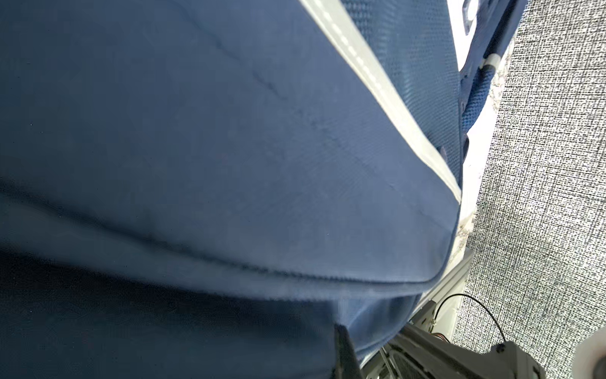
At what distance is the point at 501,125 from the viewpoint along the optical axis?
48.6 cm

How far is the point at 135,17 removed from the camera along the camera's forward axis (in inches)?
1.75

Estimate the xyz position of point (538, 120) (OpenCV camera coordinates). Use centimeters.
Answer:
(43.1, -11.9, 44.3)

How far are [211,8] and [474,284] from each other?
0.709 metres

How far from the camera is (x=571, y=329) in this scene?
0.450 metres

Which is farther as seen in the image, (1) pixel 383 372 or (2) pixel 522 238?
(2) pixel 522 238

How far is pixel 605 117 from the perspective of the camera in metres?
0.380

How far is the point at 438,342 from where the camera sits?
153mm

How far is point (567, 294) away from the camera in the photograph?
0.448 metres

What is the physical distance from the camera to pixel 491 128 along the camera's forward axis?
42.5cm

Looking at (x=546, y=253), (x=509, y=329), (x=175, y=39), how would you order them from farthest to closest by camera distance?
(x=509, y=329) → (x=546, y=253) → (x=175, y=39)

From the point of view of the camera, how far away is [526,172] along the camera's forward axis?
46.8cm

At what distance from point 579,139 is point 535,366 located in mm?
448

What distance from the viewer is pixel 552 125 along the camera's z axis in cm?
42.9

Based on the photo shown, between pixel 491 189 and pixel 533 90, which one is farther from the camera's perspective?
pixel 491 189

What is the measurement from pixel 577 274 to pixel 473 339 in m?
0.264

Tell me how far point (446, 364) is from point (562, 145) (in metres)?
0.493

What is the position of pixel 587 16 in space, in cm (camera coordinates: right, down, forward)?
(45.0, -25.7, 37.8)

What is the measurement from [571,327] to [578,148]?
313 millimetres

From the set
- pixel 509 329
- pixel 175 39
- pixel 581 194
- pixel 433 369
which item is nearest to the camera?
pixel 175 39

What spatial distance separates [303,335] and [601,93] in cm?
59.1

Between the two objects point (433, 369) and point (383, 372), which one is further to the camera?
point (383, 372)

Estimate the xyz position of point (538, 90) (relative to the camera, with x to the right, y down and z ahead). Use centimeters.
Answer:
(42.5, -16.7, 43.6)
